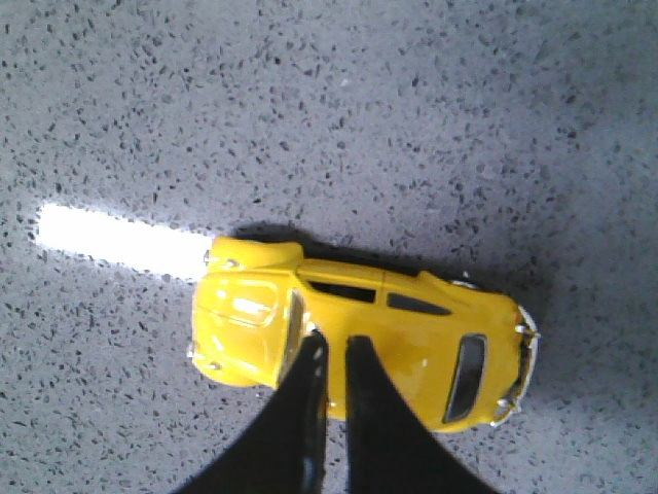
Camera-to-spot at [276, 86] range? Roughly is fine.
6 inches.
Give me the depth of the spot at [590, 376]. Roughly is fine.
7 inches.
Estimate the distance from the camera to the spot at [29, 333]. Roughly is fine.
7 inches.
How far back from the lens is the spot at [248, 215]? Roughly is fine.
7 inches.
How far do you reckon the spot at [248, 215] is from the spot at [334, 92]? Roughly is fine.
2 inches.
